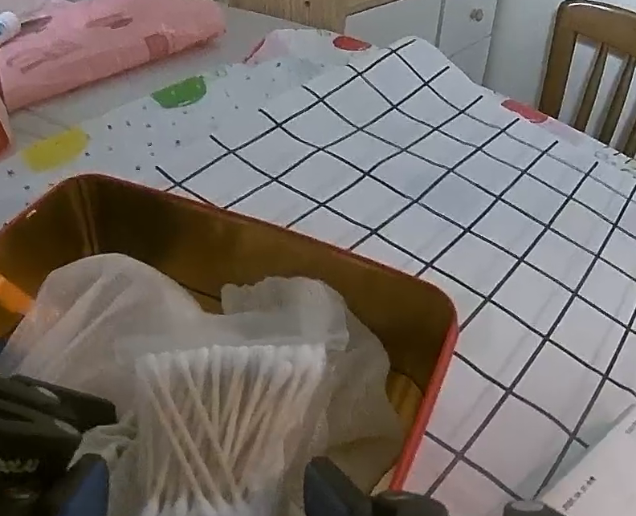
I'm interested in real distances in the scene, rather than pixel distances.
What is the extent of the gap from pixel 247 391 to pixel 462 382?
13.2 cm

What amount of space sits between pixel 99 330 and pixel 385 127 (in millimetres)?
313

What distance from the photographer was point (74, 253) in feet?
0.90

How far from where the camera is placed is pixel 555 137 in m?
0.48

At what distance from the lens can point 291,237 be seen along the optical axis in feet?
0.79

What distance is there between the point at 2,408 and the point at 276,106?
0.35 m

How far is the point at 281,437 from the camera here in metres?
0.17

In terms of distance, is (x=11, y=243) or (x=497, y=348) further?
(x=497, y=348)

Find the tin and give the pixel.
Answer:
[430,361]

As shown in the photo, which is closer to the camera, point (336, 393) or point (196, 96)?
point (336, 393)

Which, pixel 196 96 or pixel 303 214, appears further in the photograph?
pixel 196 96

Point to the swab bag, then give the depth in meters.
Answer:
(222, 424), 0.168 meters

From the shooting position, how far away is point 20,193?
1.156 feet

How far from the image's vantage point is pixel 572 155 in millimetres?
460

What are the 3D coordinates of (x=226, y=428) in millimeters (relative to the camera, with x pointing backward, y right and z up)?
(-167, -26, -49)

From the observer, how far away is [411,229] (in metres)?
0.36

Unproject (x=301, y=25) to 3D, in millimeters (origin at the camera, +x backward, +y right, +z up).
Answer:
(-626, -10, 257)

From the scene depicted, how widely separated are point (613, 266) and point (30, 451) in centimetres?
35.3

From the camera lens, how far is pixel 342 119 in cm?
44.6
